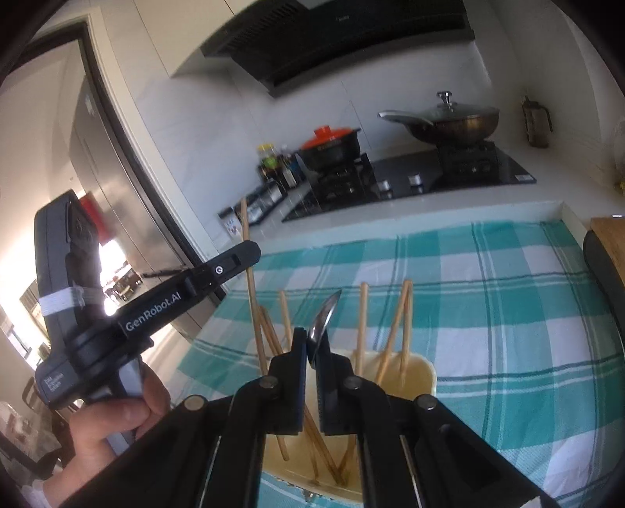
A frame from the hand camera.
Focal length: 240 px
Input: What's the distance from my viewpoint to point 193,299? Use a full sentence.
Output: In camera coordinates, point 193,299 has a depth of 0.108 metres.
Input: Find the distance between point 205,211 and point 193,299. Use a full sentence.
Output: The distance of point 205,211 from point 193,299 is about 0.770 metres.
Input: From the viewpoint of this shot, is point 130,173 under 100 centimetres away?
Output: Yes.
